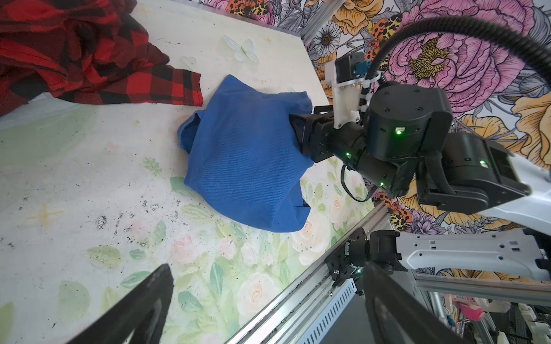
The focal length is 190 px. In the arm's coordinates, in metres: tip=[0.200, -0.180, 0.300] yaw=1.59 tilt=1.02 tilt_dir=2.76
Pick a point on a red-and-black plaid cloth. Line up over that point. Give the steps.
Red-and-black plaid cloth: pixel (77, 50)
Going straight down, the gripper lands at: (171, 268)
Offset right in the image ≈ -0.170 m
Offset up in the image ≈ 0.235 m
Image right, in the arm's axes = (cos(yaw), sin(yaw)) = (cos(1.59), sin(1.59)) = (-0.019, 1.000)
Image up, in the arm's axes = (-sin(yaw), cos(yaw)) = (-1.000, -0.019)
Move = offset right * image right + offset up * image up = -0.170 * (-0.019, 1.000) + 0.235 * (-1.000, -0.019) = (-0.232, -0.174) m
Goal = tip + move = (0.200, -0.180) + (-0.232, -0.174) = (-0.032, -0.354) m
Length of the move = sqrt((-0.232)^2 + (-0.174)^2) = 0.290 m
Lined up already (within 0.02 m)? 0.290 >= 0.02, so no
